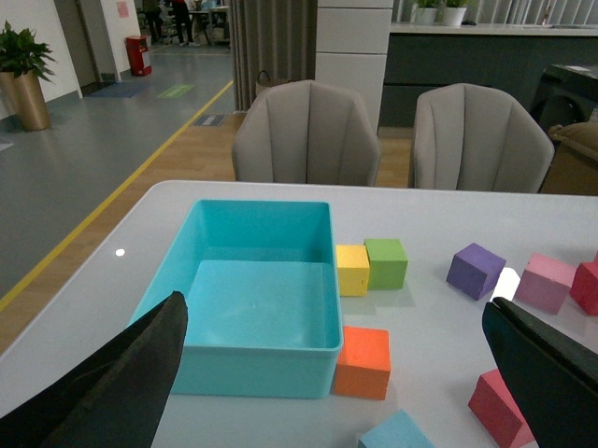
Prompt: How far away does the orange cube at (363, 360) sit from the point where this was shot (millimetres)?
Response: 418 millimetres

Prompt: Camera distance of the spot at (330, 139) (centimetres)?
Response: 107.9 centimetres

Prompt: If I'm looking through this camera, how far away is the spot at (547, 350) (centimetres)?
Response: 7.8 centimetres

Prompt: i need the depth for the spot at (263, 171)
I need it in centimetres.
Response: 113.8 centimetres

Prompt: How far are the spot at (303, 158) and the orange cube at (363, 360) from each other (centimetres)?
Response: 79.6 centimetres

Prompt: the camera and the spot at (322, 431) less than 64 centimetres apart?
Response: yes

